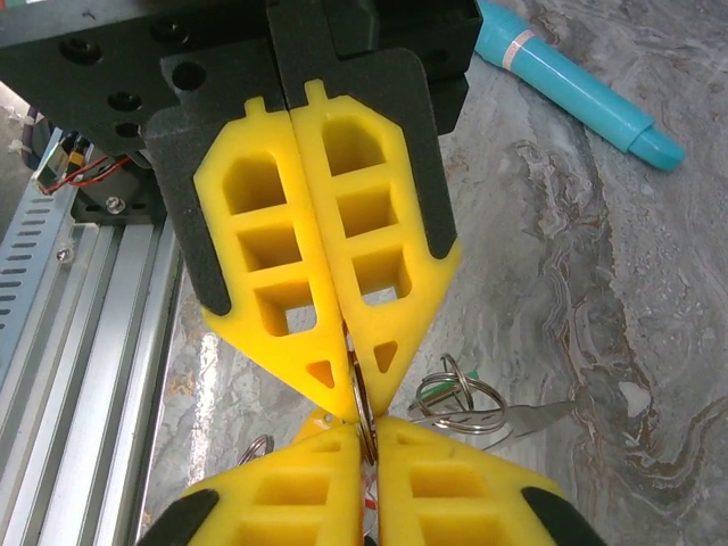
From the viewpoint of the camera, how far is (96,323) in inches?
11.73

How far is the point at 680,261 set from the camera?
0.323 meters

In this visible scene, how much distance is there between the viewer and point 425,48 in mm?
112

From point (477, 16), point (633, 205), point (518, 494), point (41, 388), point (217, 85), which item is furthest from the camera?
point (633, 205)

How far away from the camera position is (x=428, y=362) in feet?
0.930

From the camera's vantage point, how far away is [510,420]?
26.3 cm

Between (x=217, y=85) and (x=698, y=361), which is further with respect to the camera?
(x=698, y=361)

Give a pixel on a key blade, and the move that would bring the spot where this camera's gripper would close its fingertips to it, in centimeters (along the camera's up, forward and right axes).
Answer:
(532, 418), offset (-5.1, 17.2, 9.9)

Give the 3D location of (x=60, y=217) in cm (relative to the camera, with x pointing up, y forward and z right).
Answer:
(4.3, 34.1, -23.6)

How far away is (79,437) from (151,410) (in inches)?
1.68

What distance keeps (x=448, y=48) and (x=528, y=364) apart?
221 mm

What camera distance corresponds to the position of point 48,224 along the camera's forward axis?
338 mm

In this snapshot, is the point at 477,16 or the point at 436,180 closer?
the point at 436,180

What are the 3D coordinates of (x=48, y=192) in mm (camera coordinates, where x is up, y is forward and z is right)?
(61, 335, -241)

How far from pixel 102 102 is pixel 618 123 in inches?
15.19

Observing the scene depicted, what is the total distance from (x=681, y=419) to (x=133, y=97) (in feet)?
1.052

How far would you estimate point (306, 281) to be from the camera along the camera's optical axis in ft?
0.280

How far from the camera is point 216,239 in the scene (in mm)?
82
